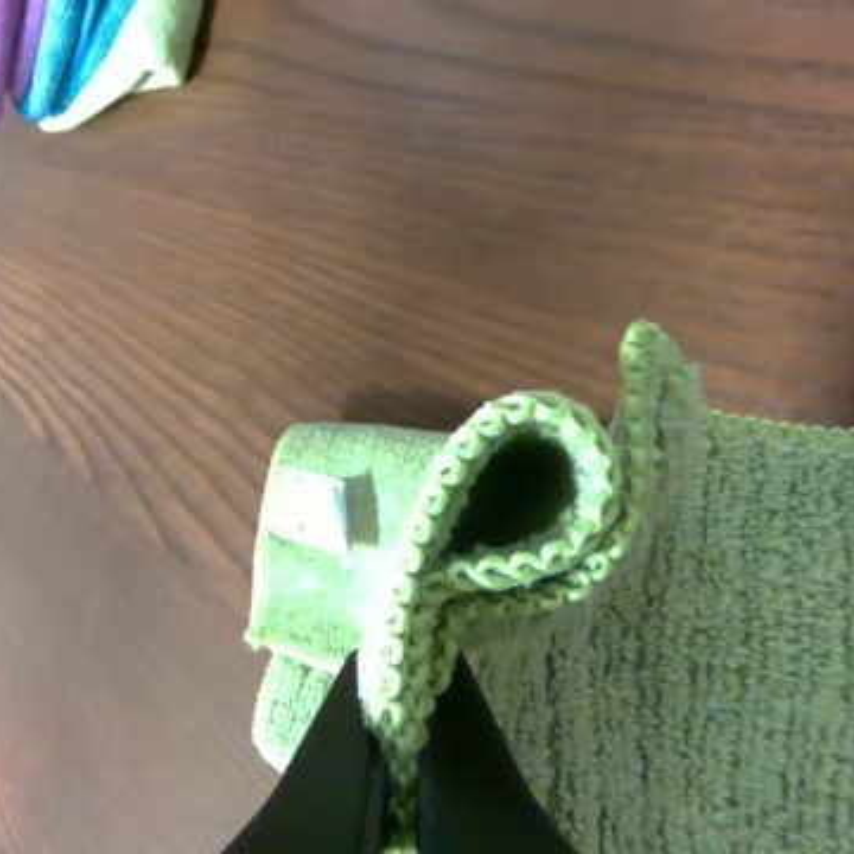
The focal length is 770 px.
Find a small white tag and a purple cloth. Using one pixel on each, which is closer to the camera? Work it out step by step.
Small white tag: at (311, 518), depth ≈ 22.5 cm
Purple cloth: at (27, 48), depth ≈ 37.5 cm
Comparison: 22.5 < 37.5
Closer to the camera: small white tag
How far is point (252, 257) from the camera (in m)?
0.30
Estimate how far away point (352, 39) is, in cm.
28.3
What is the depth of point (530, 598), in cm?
7.9
